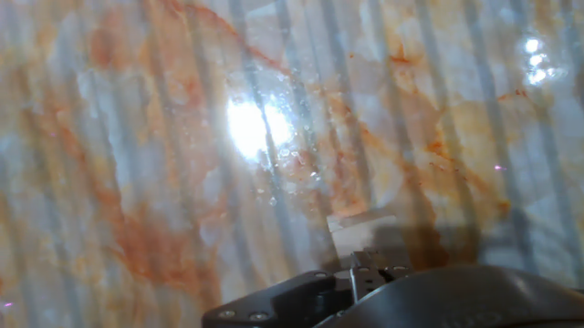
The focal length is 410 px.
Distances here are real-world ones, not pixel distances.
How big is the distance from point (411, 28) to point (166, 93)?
0.830 feet

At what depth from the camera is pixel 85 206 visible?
16.60 inches

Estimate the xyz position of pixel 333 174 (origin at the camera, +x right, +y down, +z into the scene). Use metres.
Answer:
(0.036, 0.009, 0.412)

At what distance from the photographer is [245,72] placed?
41.5 cm

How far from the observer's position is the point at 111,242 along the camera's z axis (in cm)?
42.1

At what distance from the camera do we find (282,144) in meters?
0.41

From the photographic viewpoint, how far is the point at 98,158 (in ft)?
1.38

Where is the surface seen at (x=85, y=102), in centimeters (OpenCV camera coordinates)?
(-21.6, -6.4, 42.2)

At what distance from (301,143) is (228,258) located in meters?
0.14

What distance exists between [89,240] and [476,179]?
15.45 inches

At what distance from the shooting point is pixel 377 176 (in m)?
0.41

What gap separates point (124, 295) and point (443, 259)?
321 mm

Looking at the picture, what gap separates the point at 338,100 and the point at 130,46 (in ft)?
0.71

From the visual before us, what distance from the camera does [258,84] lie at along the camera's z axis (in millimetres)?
415

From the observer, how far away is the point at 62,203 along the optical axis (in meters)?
0.42

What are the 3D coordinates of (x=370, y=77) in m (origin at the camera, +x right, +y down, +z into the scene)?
(0.072, -0.088, 0.411)

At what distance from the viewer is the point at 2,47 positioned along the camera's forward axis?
0.42 metres

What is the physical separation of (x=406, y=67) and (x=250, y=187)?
7.71 inches
